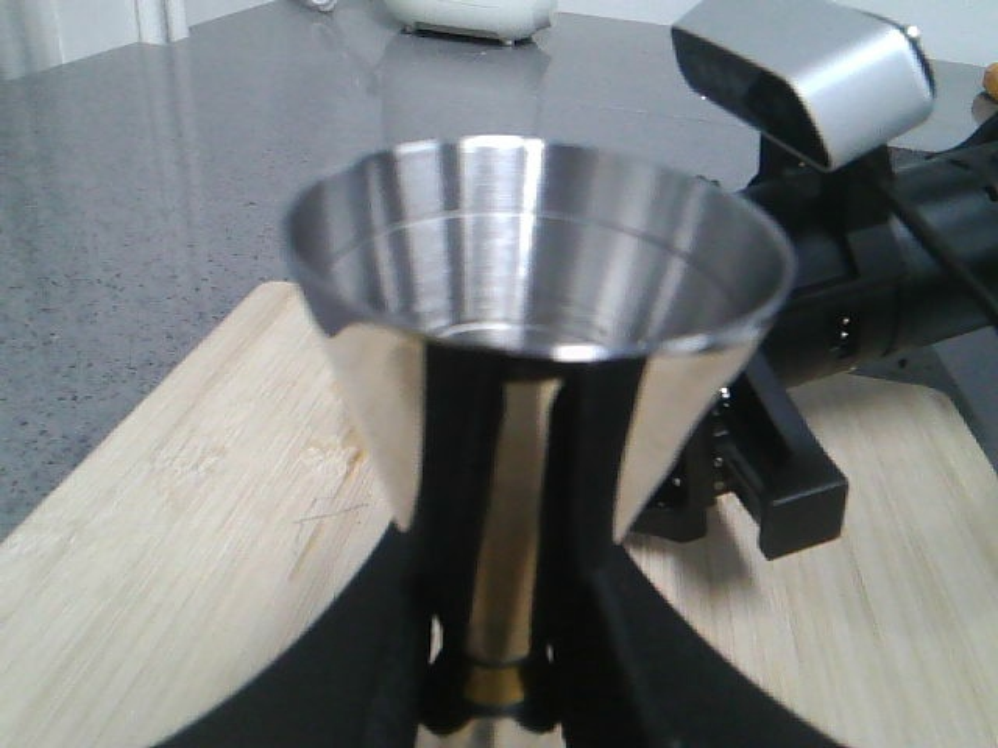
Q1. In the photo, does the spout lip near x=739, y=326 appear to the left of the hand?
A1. No

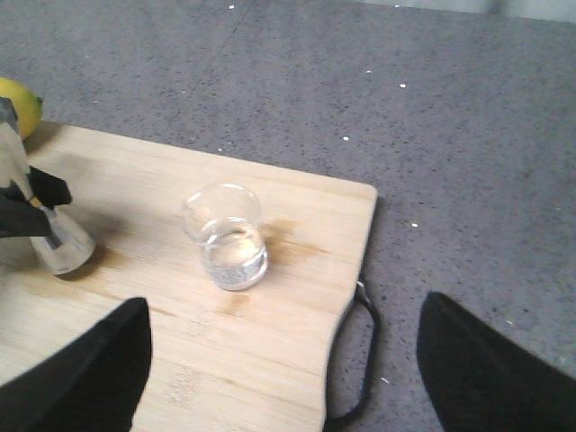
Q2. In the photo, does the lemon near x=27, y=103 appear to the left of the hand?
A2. Yes

